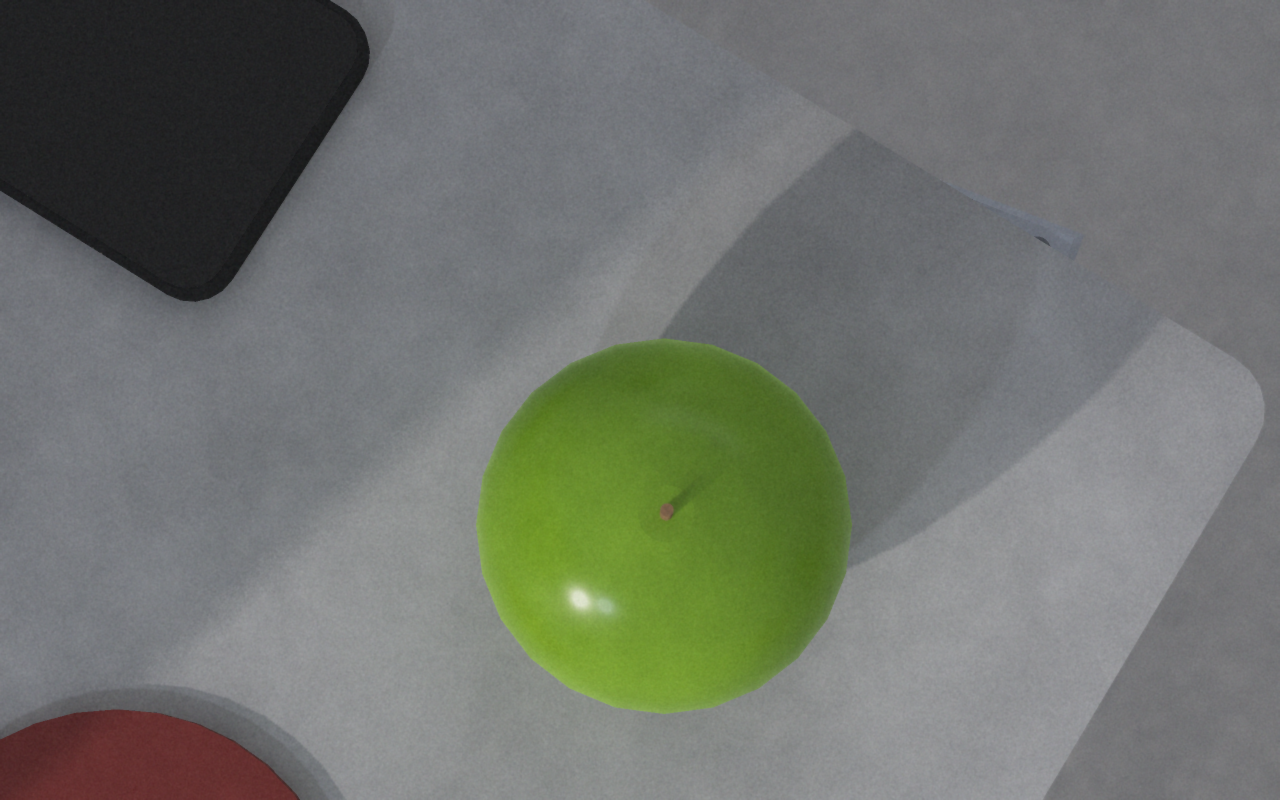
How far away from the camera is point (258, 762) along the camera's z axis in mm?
574

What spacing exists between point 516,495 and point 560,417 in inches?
0.69

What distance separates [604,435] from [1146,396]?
0.14 metres

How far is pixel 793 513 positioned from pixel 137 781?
0.16 metres

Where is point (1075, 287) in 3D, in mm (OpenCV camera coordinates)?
(95, -25, 591)

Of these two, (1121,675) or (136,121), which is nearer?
(136,121)

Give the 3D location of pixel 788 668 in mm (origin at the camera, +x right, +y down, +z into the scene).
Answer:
(32, 58, 581)

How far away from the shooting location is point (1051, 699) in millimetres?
580

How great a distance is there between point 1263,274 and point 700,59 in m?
0.69

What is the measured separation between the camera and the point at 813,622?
21.02 inches

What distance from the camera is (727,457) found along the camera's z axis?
20.39 inches

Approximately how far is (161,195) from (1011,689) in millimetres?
212

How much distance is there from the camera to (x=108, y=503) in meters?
0.58

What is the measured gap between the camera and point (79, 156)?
0.58m

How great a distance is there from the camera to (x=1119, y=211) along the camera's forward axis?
123.7 centimetres

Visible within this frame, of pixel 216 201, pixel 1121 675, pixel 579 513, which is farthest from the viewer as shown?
pixel 1121 675

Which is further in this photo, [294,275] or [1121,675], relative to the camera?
[1121,675]

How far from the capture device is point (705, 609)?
516 millimetres

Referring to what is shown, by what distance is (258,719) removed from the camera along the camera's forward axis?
0.58 metres

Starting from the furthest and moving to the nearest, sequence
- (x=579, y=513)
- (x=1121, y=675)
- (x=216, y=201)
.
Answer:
(x=1121, y=675), (x=216, y=201), (x=579, y=513)

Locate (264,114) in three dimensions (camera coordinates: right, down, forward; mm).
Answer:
(-82, -62, 586)

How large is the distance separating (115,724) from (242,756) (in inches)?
1.10

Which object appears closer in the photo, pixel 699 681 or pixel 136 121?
pixel 699 681
